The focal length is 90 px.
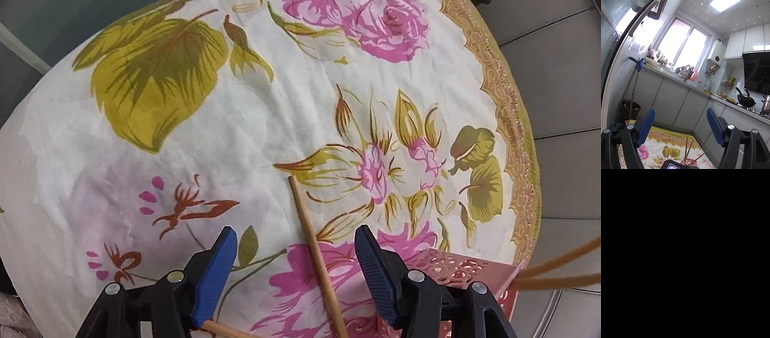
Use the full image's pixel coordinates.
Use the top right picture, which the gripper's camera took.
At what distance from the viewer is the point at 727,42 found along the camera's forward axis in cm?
195.9

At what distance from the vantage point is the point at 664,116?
1.218 metres

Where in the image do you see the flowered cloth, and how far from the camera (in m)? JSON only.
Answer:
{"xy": [658, 150], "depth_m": 0.431}

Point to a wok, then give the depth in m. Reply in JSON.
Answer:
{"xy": [746, 102], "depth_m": 0.999}

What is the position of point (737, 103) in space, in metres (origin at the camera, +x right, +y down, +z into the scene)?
(0.757, 0.265, 1.144)

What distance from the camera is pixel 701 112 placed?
1416 mm

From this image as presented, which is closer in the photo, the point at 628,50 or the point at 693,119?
the point at 628,50

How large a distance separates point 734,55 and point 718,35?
892mm

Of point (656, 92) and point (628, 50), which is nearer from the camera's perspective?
point (628, 50)

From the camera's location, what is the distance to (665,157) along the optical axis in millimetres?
396

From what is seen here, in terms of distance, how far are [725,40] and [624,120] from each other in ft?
8.625

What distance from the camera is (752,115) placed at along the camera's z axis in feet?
2.209

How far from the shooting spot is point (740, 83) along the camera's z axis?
5.144ft

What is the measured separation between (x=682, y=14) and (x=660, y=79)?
172.8 centimetres

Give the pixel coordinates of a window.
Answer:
(681, 44)

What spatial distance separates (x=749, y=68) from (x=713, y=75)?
900 millimetres

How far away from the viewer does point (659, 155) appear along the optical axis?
1.281 feet

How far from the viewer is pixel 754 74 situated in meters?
1.134

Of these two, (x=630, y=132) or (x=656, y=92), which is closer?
(x=630, y=132)

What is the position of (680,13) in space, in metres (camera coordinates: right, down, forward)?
(-0.092, -1.707, 1.666)
